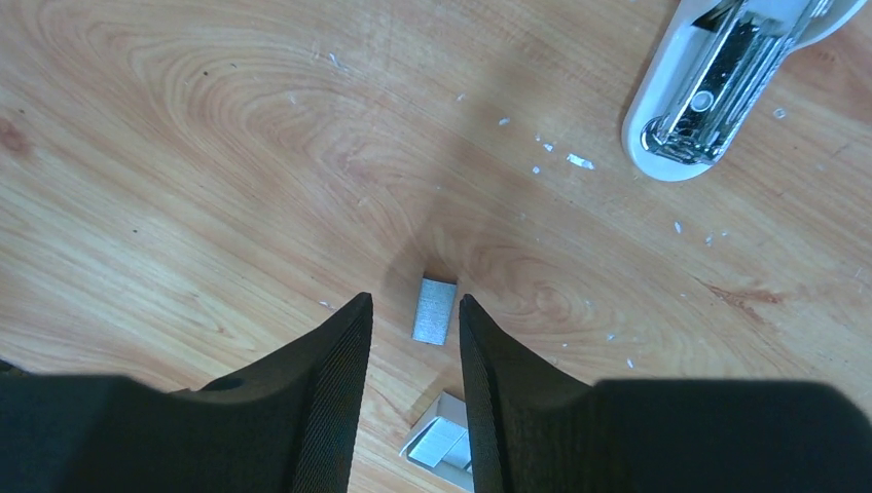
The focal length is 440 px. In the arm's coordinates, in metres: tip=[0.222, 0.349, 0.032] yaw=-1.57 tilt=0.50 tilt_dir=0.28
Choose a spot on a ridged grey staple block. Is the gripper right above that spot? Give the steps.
Ridged grey staple block: pixel (437, 295)
Where the gripper would land: (418, 290)
Error right in the picture ≈ 0.007 m
Error up in the picture ≈ -0.002 m
Picture right, in the arm's axes = (cos(yaw), sin(yaw)) = (cos(-1.57), sin(-1.57)) = (0.001, -1.000)
Picture up, in the arm's axes = (-sin(yaw), cos(yaw)) = (1.000, 0.001)
Move = error right × picture right + error up × picture up = 0.007 × (0.001, -1.000) + (-0.002) × (1.000, 0.001) = (-0.002, -0.007) m
Target = tip + move = (0.222, 0.349) + (-0.002, -0.007) = (0.220, 0.342) m
Distance to move = √((-0.002)² + (-0.007)²) = 0.007 m
Lined up (within 0.02 m)? 0.007 < 0.02, so yes
